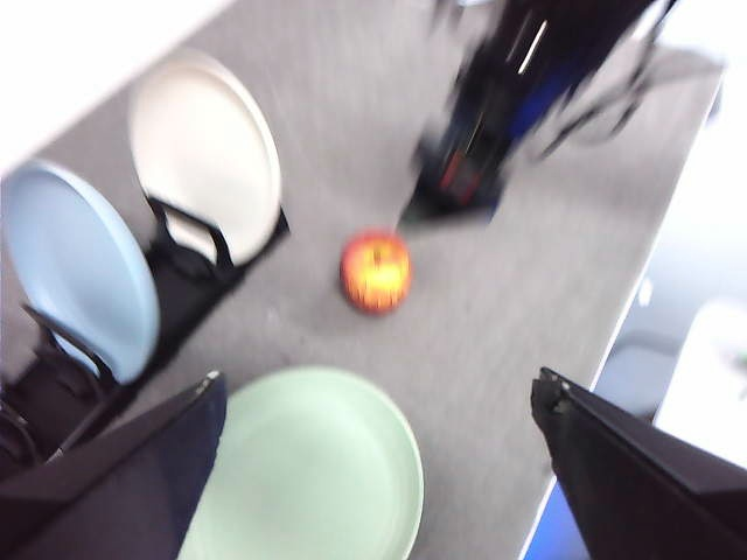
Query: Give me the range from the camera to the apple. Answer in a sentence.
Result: The camera is 19.2 inches from the apple.
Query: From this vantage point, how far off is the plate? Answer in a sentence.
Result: I'd estimate 17.6 inches.
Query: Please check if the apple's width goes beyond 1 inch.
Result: Yes.
